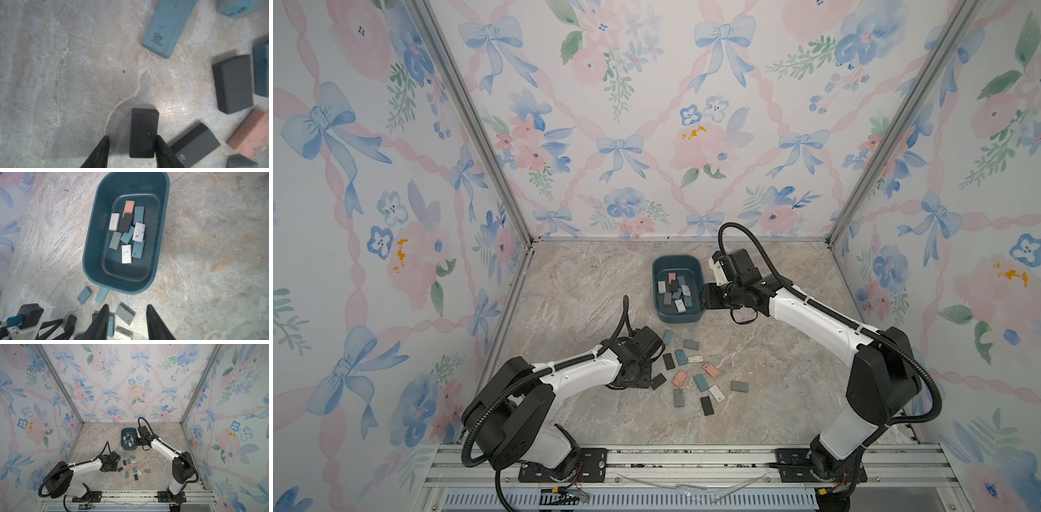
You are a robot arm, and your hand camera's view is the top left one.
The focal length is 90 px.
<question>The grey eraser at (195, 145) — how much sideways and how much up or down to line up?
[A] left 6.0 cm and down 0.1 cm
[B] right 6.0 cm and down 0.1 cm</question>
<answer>B</answer>
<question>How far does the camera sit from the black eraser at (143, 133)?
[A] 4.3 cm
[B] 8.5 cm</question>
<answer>B</answer>
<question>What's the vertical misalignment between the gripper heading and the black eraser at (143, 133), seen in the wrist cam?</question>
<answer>up 1.3 cm</answer>
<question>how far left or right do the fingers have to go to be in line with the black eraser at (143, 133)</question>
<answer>right 1.0 cm</answer>
